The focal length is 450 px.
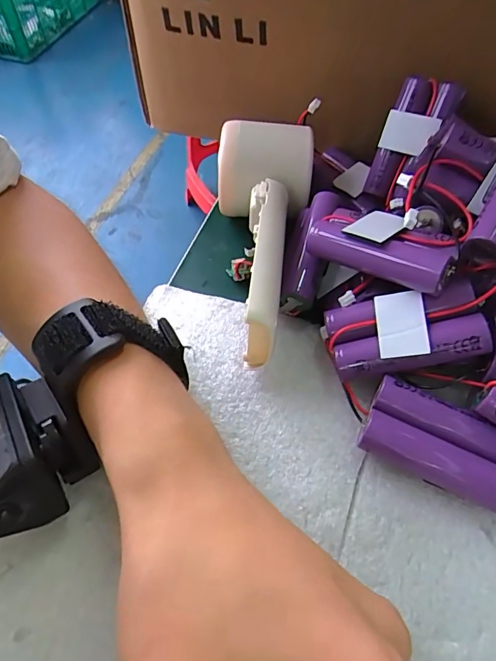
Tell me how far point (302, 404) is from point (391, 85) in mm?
259

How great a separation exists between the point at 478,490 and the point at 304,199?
17.1cm

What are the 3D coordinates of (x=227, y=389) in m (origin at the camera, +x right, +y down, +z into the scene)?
(-0.010, 0.029, 0.223)

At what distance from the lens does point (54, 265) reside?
8.62 inches

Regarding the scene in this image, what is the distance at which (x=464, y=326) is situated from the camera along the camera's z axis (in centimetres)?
19.3

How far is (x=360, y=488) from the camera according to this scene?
192 mm

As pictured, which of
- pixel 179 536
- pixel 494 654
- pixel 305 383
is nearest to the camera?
pixel 179 536

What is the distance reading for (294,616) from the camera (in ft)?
0.369

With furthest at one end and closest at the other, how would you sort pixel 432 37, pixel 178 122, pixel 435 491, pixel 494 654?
pixel 178 122, pixel 432 37, pixel 435 491, pixel 494 654

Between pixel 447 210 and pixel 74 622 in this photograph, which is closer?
pixel 74 622

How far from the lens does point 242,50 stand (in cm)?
28.0

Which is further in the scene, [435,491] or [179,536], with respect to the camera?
[435,491]

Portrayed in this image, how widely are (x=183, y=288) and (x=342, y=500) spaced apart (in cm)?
14.5

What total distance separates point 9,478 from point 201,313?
4.99 inches

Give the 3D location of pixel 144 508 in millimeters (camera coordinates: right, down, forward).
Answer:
(-30, 52, 132)

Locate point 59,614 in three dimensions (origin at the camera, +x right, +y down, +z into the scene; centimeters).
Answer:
(-7.0, 10.6, 16.8)

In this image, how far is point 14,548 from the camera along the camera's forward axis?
0.601 ft

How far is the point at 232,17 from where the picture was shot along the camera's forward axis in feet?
0.855

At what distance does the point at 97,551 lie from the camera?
0.181 m

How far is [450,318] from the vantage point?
0.648 ft

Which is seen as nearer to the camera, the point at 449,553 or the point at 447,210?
the point at 449,553

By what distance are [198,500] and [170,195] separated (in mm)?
1378

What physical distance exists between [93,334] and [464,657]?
179 millimetres
